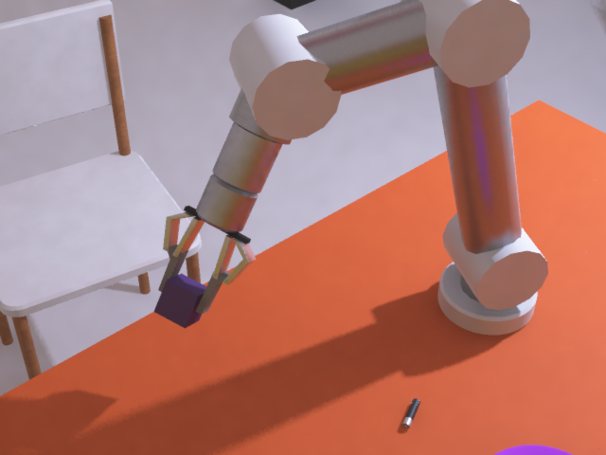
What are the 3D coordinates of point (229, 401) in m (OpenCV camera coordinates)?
(-0.095, 0.226, 1.191)

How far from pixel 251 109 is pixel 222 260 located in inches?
7.52

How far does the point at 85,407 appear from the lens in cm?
118.3

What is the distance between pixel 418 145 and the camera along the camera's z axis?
3.057 metres

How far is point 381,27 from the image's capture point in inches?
39.72

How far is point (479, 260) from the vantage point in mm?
1221

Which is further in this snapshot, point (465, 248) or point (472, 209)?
point (465, 248)

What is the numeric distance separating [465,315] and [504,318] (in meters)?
0.053

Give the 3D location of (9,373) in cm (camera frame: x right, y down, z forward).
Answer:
(-73.0, 36.2, 228.4)

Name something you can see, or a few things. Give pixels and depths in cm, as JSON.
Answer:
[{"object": "cube", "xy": [180, 300], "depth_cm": 113.3}]

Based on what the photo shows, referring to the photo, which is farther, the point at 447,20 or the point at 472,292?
the point at 472,292

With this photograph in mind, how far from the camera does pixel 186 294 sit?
1.130 meters

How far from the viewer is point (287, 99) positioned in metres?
1.039

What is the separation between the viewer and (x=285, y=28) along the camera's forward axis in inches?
42.11

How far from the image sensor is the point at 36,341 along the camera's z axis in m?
2.366

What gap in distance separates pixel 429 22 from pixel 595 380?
0.546 m

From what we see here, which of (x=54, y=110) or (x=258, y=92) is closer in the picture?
(x=258, y=92)

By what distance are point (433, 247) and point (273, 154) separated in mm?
428
